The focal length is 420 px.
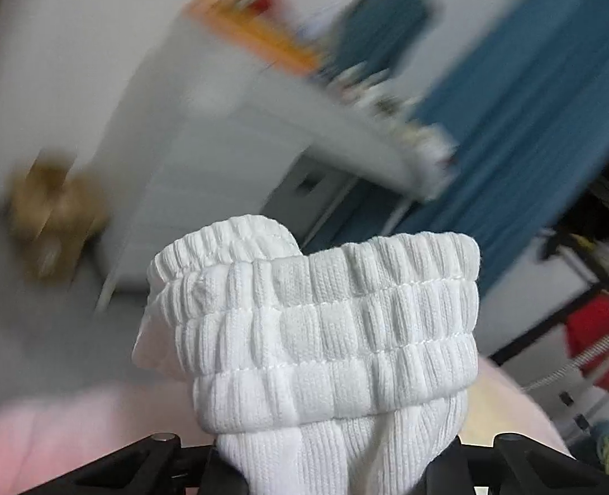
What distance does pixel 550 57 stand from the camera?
1.540 m

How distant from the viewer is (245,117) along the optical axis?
961mm

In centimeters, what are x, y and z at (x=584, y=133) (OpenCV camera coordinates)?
(117.6, -54.0, 144.0)

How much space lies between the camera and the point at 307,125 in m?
1.087

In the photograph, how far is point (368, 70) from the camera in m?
1.580

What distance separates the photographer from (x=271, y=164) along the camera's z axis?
1109 millimetres

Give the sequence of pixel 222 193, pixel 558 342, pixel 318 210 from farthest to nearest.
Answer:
pixel 318 210 → pixel 558 342 → pixel 222 193

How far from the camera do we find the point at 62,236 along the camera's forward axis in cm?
94.3

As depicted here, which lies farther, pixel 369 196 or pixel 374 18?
pixel 369 196

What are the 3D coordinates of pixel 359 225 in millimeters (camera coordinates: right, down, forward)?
(278, -114, 2099)

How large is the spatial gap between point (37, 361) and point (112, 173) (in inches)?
21.41

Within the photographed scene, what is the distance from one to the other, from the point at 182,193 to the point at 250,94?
0.948ft

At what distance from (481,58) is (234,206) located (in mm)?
1466

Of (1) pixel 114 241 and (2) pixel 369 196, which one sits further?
(2) pixel 369 196

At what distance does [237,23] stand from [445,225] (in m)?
1.316

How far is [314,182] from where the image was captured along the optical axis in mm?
1978

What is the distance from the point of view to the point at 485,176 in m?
1.724

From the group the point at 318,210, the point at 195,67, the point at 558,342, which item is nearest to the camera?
the point at 195,67

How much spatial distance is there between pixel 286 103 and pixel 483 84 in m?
1.243

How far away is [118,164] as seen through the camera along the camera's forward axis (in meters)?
1.060

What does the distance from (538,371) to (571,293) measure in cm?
37.3

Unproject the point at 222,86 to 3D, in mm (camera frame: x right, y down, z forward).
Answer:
(-188, -367, 882)
